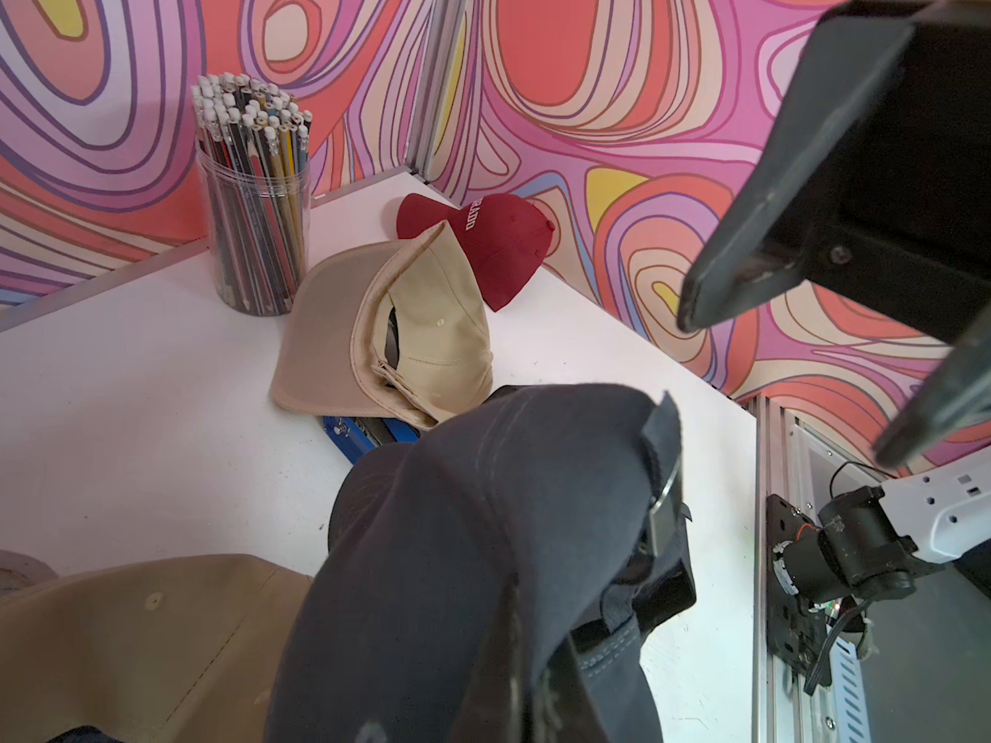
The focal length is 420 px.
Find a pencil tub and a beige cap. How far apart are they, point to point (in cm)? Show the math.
Pencil tub: at (256, 207), depth ≈ 35.3 cm
Beige cap: at (414, 277), depth ≈ 42.7 cm
Difference across the image ≈ 12.2 cm
Depth difference = 42.7 − 35.3 = 7.4 cm
Straight-line distance = √(difference across the image² + depth difference²) = √(12.2² + 7.4²) = 14.3 cm
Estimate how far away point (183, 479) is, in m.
0.32
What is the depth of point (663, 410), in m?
0.10
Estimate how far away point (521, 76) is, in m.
0.63
